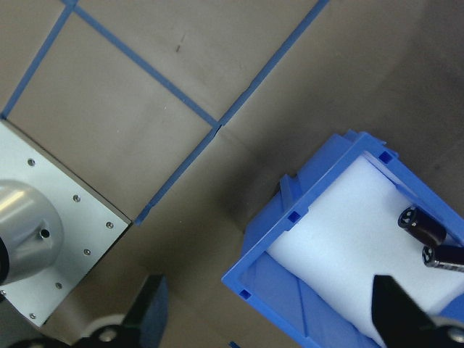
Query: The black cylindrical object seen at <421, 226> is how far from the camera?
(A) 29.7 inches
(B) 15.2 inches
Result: (B) 15.2 inches
